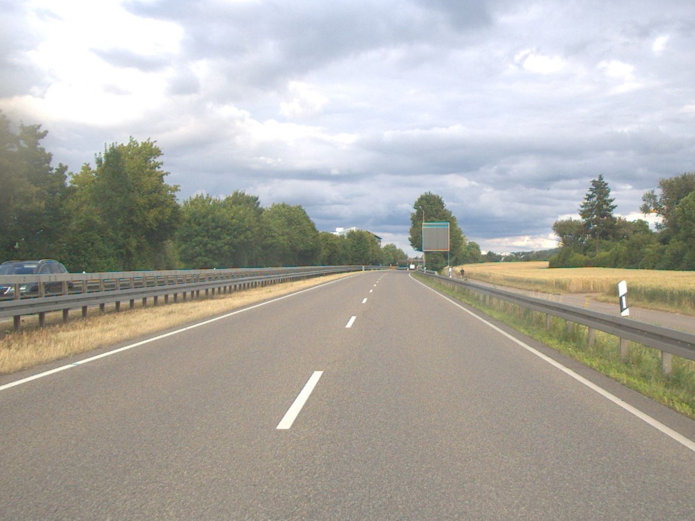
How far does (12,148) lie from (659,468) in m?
41.6

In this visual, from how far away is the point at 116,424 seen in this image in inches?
306

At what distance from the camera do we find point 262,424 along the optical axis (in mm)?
7720

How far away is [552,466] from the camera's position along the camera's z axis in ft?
19.8

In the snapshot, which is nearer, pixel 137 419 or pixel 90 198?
pixel 137 419

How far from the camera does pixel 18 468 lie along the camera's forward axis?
6077 millimetres

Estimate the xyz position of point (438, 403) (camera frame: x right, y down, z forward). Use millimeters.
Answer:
(989, 1492, 8701)

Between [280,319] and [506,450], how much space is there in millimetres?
15551

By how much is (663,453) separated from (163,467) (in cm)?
396

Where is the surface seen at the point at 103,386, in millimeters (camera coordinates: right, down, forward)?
(-2968, 1476, 10044)

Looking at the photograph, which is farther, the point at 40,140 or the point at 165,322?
the point at 40,140

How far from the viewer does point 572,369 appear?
11793mm

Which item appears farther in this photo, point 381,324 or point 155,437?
point 381,324

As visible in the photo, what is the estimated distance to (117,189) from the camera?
195 ft

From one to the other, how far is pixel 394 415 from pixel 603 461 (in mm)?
2420

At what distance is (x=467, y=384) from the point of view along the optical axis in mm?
10190

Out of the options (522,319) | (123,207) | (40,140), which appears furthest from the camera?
(123,207)

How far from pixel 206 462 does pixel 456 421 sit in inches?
104

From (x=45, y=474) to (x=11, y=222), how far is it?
4062 centimetres

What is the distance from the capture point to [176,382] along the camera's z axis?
10346mm

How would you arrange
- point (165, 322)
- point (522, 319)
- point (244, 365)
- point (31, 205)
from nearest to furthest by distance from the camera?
point (244, 365), point (165, 322), point (522, 319), point (31, 205)

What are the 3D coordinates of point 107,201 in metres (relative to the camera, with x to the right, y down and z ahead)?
(-16.86, -3.95, 57.86)

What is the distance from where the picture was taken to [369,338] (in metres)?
16.7
